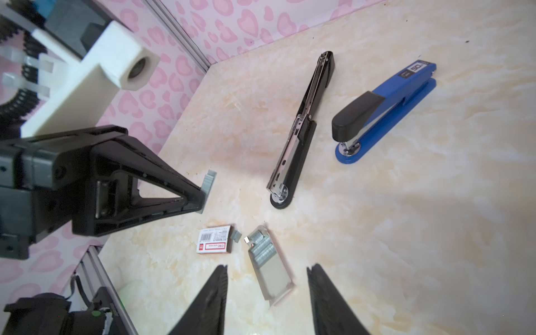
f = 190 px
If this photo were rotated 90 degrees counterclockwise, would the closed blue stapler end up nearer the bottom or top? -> top
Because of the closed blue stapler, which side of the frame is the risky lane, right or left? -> right
